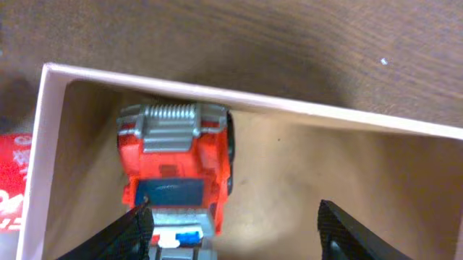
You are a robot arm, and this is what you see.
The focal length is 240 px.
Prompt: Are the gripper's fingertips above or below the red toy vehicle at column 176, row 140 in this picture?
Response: below

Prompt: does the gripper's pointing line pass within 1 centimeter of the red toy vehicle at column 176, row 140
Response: no

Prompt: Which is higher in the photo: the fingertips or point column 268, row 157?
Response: point column 268, row 157

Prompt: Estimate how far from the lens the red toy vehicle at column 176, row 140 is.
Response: 11 centimeters

